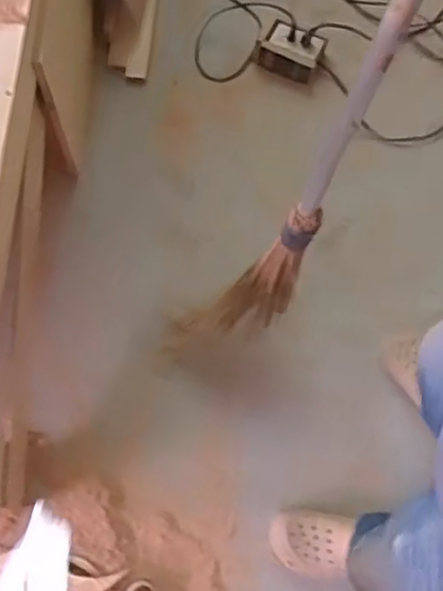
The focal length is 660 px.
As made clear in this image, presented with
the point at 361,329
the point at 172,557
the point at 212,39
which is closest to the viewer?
the point at 172,557

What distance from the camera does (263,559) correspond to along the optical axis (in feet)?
4.314

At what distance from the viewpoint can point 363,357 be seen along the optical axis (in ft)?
4.657

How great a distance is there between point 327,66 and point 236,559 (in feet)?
3.880

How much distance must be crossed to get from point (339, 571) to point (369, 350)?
0.423 metres

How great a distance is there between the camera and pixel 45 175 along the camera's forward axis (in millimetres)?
1363

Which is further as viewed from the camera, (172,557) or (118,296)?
(118,296)

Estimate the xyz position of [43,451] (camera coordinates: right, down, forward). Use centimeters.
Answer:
(-35.9, 30.9, 130.9)

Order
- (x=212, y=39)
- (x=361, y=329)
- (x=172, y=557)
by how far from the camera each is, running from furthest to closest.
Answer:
(x=212, y=39)
(x=361, y=329)
(x=172, y=557)

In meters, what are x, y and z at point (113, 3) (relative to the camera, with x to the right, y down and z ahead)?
(-0.264, -0.715, 1.526)

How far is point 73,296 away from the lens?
1.447 m

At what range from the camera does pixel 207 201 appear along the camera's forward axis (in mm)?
1499

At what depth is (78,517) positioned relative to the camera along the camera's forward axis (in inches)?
50.71

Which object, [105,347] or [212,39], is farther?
[212,39]

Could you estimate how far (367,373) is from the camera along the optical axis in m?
1.405

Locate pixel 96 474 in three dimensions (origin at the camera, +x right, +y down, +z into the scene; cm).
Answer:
(-25.3, 35.4, 132.8)

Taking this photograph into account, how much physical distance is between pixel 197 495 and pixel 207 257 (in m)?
0.513

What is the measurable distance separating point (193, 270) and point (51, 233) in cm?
33.8

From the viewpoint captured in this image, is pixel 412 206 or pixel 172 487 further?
pixel 412 206

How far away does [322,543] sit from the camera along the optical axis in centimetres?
126.9

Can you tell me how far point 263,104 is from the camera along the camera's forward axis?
156.6 cm

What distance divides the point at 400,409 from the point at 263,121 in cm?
70.0

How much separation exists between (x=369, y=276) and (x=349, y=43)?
596 millimetres
